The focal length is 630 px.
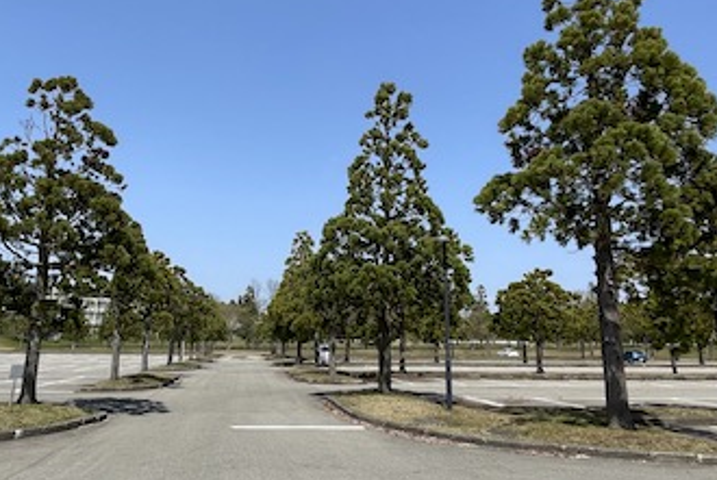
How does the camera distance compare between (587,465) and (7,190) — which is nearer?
(587,465)

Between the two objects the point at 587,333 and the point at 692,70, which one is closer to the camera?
the point at 692,70

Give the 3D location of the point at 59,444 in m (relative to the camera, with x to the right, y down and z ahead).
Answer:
(-5.35, 3.67, 10.48)

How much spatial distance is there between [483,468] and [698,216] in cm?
744

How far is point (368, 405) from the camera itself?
55.2ft

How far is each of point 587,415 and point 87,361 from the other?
47.1 metres

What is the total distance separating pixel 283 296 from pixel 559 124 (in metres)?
35.5

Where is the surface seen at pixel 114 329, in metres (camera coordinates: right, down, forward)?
(-11.59, 4.23, 28.26)

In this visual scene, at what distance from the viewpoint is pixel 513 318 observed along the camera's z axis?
43.8 m

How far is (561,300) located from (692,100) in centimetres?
3329

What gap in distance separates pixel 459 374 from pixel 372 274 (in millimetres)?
20205

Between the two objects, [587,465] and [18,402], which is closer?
[587,465]

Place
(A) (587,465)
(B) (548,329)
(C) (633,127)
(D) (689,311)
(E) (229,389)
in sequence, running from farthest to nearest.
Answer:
(B) (548,329) → (E) (229,389) → (D) (689,311) → (C) (633,127) → (A) (587,465)

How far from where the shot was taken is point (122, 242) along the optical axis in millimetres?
14927

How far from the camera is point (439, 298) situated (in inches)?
793

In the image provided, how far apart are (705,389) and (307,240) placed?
2514 centimetres

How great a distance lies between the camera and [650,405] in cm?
2055

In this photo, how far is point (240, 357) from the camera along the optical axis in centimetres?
7585

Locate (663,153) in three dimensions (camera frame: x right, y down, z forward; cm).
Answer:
(552, -158, 1298)

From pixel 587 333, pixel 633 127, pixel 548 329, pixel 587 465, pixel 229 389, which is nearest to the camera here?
pixel 587 465

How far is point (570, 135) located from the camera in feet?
45.9

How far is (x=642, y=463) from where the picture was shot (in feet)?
34.5

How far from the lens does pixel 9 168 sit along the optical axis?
45.7ft
